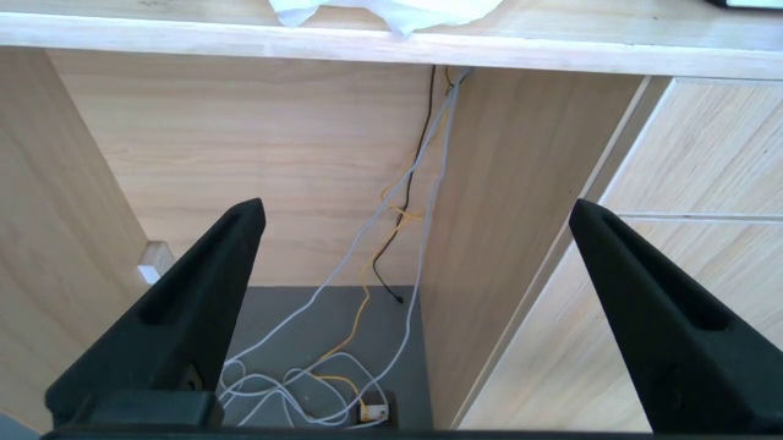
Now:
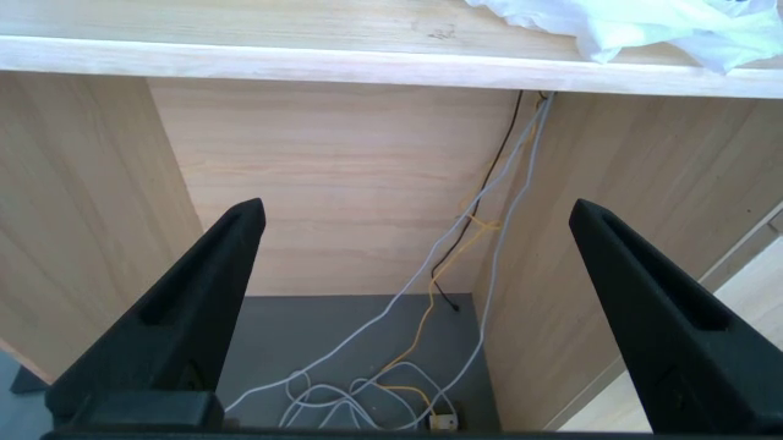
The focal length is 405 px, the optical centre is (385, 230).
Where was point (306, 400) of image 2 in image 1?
[239, 389]
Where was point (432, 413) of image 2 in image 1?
[361, 403]
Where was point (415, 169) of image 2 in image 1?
[339, 158]
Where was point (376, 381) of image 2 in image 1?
[310, 371]
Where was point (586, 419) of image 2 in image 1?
[485, 409]
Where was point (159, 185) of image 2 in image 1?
[73, 170]
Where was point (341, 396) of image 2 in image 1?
[274, 386]
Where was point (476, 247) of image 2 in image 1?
[414, 239]
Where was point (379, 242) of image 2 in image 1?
[316, 232]
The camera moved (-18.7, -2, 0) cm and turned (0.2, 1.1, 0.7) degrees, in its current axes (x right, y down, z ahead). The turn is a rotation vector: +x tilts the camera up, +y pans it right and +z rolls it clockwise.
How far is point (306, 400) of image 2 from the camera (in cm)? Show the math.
Match in image 1: (239, 389)
Lens distortion: small
Corrected for the turn = (239, 389) rotated by (-0.2, -1.1, -0.7) degrees = (232, 394)
Shift in x = 232 - 306 = -74 px
Pixels from centre = 232 - 385 = -153 px
Depth = (focal length × move right - pixels from centre × move ahead) / shift = (405 × (-18.7) - (-153) × 0) / (-74) = (-7573.5 - 0) / (-74) = -7573.5 / (-74) = 102.3 cm
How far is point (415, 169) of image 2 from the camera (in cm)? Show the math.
Match in image 1: (339, 158)
Lens distortion: small
Corrected for the turn = (339, 158) rotated by (-0.2, -1.1, -0.7) degrees = (330, 160)
Shift in x = 330 - 415 = -85 px
Pixels from centre = 330 - 385 = -55 px
Depth = (focal length × move right - pixels from centre × move ahead) / shift = (405 × (-18.7) - (-55) × 0) / (-85) = (-7573.5 - 0) / (-85) = -7573.5 / (-85) = 89.1 cm
